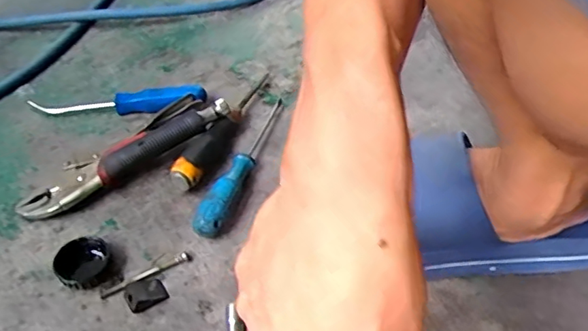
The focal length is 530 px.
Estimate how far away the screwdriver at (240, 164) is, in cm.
53.0
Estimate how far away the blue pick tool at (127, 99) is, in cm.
59.4
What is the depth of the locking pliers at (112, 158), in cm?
52.7
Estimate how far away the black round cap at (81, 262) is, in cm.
44.7
